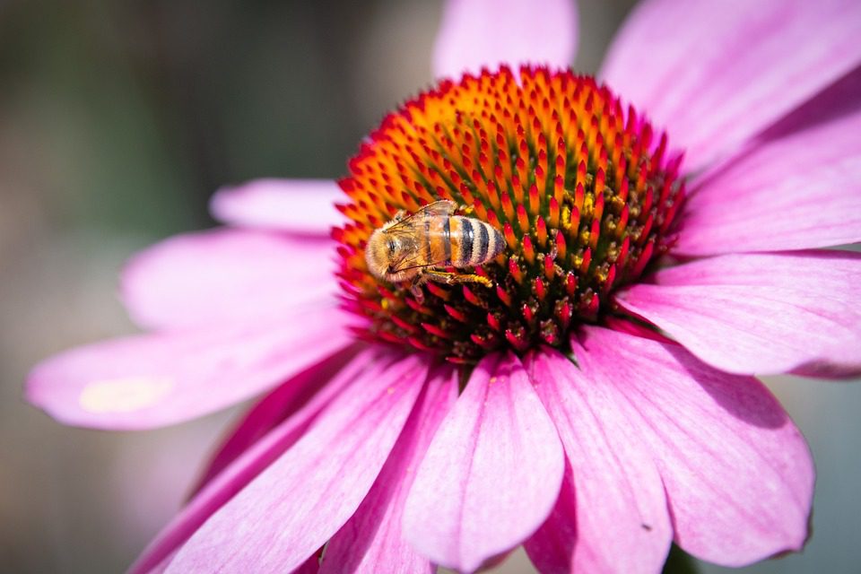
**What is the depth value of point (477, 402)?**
10.1 centimeters

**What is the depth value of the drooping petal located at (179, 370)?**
12.3 centimeters

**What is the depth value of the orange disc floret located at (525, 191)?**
11.0 centimeters

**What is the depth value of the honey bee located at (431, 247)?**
10.4 centimeters

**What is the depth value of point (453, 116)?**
11.7 centimeters

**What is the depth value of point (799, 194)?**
10.7 centimeters

